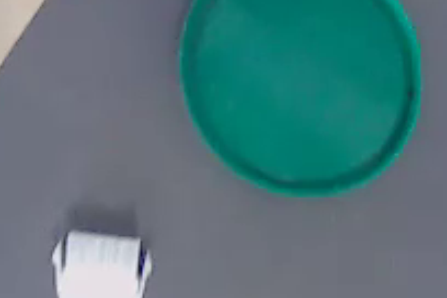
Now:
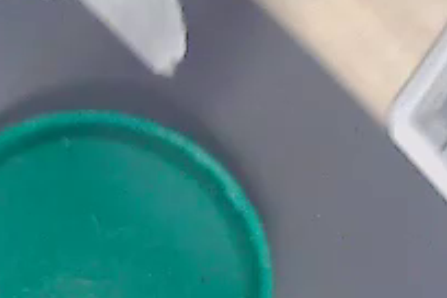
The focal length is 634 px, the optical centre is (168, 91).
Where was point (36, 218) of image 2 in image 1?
[255, 21]
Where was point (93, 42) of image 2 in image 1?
out of view
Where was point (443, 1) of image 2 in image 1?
out of view
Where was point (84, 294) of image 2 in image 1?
[300, 70]
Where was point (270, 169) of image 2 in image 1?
out of view
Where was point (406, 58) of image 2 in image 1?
out of view
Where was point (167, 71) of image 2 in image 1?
out of view
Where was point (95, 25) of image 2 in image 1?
out of view
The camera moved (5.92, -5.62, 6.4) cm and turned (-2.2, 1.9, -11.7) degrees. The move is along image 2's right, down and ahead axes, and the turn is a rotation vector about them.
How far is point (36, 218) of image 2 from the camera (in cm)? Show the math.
Same point in image 1: (255, 21)
Lens distortion: too large to triangulate
Depth by eye: about 14.5 cm
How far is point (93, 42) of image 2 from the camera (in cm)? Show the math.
Same point in image 1: out of view, so can't triangulate
Depth by eye: about 15.4 cm
